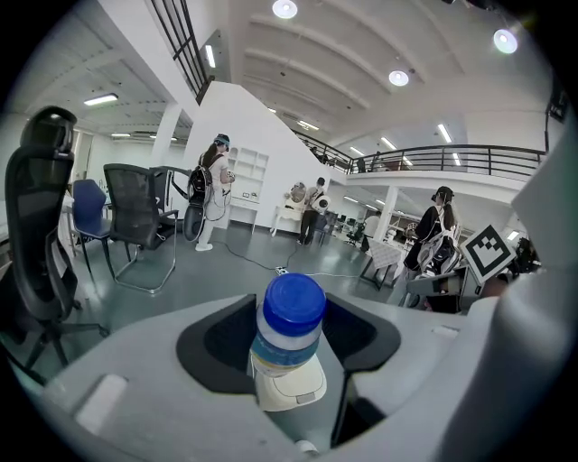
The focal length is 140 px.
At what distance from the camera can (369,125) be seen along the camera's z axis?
485.3cm

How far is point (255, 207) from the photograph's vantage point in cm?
284.9

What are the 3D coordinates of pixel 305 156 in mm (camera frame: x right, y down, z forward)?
(499, -2038, 3595)

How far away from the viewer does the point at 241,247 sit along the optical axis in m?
2.285

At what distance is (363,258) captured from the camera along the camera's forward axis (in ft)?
12.464

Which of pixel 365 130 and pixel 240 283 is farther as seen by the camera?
pixel 365 130

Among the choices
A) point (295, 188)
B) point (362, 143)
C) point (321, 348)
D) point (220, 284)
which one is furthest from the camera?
point (362, 143)

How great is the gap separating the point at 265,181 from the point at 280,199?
0.639 m

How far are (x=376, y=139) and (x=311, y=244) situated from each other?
719.6 cm

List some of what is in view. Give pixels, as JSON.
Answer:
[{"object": "bottle", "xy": [288, 332]}, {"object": "bin", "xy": [291, 390]}]

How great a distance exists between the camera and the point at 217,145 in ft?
4.706

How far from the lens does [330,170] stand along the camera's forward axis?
5613mm

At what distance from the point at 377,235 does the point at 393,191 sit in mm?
1516

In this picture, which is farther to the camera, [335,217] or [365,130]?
[335,217]

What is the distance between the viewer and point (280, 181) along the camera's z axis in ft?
11.561

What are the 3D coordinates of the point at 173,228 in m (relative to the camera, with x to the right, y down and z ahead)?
(-1.159, 0.004, 1.153)

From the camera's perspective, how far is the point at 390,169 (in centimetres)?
427.2

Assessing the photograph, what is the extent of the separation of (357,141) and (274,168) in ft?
22.098
